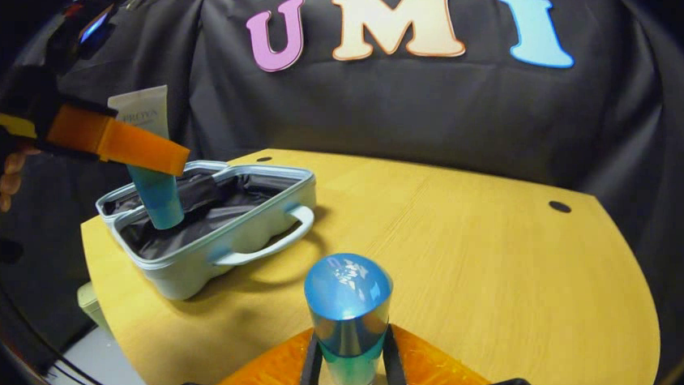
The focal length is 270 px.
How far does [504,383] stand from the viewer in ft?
0.178

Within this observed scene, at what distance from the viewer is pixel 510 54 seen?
469 millimetres

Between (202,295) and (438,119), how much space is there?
684mm

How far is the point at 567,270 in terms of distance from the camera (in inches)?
10.11

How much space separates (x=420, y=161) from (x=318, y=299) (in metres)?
0.691

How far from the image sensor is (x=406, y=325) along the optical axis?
22.7cm

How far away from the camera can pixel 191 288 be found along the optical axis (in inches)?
10.08

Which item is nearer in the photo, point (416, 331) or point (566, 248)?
point (416, 331)

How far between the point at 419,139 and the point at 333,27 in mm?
476

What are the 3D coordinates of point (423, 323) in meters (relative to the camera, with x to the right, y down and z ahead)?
(0.084, 0.153, 0.227)

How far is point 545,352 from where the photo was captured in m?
0.151

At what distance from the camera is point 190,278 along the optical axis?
0.823 feet

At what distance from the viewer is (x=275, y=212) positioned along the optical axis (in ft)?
1.190

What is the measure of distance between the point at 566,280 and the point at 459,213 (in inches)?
9.44

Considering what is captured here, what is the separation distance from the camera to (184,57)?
2.678 ft

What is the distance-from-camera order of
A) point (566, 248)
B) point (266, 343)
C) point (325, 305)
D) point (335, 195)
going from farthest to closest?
point (335, 195) → point (566, 248) → point (266, 343) → point (325, 305)

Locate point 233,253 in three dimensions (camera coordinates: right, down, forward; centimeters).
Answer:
(-13.7, 8.4, 29.8)

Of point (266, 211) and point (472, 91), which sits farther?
point (472, 91)

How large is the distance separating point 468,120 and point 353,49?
1.312ft

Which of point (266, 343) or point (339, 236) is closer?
point (266, 343)

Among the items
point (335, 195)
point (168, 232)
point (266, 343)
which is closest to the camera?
point (266, 343)

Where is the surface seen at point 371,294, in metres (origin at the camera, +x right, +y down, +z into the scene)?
(0.011, 0.042, 0.088)

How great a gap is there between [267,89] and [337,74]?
0.931 feet
